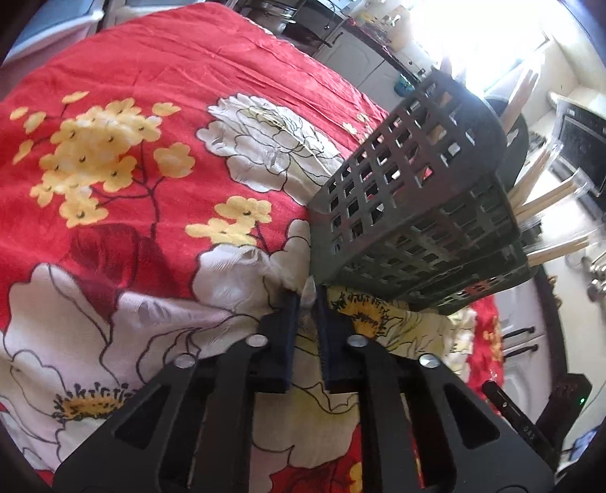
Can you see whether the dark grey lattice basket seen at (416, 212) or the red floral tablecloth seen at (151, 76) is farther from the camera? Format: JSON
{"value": "red floral tablecloth"}
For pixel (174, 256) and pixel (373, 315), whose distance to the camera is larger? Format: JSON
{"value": "pixel (373, 315)"}
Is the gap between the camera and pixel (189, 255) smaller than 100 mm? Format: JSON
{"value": true}
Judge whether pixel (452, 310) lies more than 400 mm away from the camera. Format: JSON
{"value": false}
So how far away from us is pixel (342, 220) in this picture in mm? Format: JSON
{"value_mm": 120}
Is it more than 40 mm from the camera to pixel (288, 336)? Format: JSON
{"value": true}
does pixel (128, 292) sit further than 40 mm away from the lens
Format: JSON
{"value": true}
